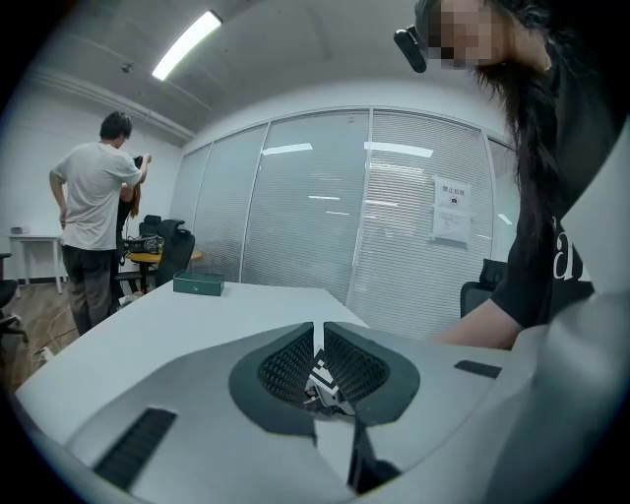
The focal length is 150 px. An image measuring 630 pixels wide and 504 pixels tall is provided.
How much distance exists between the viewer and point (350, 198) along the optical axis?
1076mm

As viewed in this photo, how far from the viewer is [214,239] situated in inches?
60.24

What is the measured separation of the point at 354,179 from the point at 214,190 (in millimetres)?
1644

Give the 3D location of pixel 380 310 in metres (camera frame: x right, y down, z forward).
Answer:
(0.475, 0.438, 1.008)

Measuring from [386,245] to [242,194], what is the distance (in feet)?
4.71

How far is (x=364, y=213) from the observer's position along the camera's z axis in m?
1.04

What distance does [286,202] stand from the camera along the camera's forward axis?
123.9cm

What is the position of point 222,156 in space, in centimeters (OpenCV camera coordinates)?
(-119.3, -122.5, 153.1)

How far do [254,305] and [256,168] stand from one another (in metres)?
1.35

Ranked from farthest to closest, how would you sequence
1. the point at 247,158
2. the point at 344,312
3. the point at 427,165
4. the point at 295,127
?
the point at 247,158 → the point at 295,127 → the point at 427,165 → the point at 344,312

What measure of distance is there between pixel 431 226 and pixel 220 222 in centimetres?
200.7

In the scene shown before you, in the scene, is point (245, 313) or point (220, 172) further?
point (220, 172)

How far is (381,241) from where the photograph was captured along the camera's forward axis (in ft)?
3.31

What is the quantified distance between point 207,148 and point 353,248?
8.240 feet

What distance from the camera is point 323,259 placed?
1.14 metres

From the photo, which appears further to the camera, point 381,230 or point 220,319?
point 381,230

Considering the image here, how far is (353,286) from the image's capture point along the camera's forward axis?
1069 mm

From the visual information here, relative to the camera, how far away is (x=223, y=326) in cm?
43.0

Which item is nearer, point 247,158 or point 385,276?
point 385,276

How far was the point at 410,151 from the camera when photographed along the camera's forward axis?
92.1 centimetres

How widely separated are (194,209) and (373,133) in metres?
2.30

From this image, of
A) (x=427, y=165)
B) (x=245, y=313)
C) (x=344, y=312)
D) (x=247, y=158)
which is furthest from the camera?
(x=247, y=158)

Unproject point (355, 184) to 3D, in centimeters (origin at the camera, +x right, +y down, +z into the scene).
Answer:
(30.4, -51.3, 106.3)
